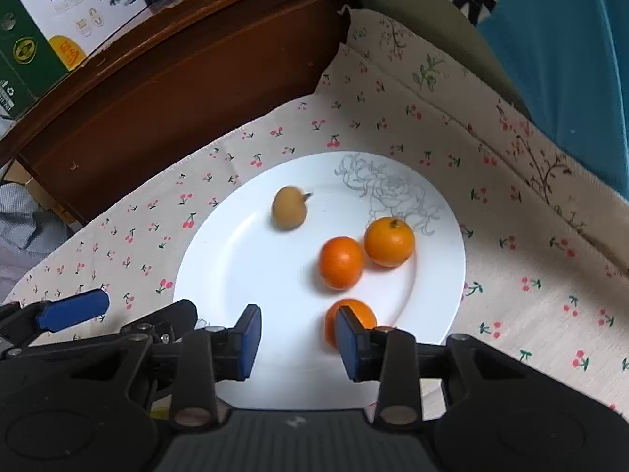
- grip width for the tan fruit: 2.6 cm
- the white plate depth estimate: 26.5 cm
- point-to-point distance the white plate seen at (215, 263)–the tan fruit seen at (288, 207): 7.2 cm
